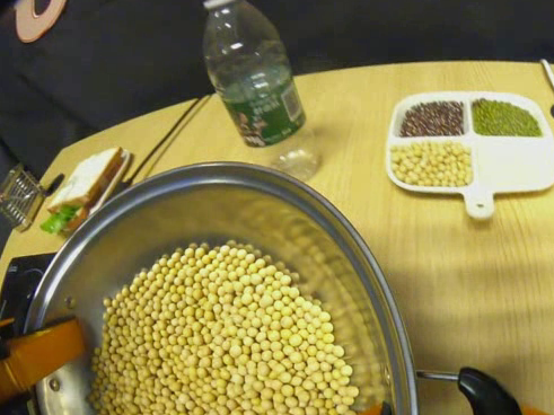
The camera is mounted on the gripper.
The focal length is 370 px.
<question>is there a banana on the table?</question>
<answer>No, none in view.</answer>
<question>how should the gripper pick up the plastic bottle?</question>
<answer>Grip it lightly around the body so the thin plastic doesn't crush.</answer>
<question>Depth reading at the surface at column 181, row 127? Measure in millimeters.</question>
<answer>574 millimetres</answer>
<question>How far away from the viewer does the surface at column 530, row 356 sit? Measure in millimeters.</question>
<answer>167 millimetres</answer>
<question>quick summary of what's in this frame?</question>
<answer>A wooden-topped table holds a big metal pot of pale round beans, a plastic bottle with a green label, a white divided tray of beans and a sandwich.</answer>
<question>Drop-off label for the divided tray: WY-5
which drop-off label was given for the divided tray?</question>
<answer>WY-5</answer>
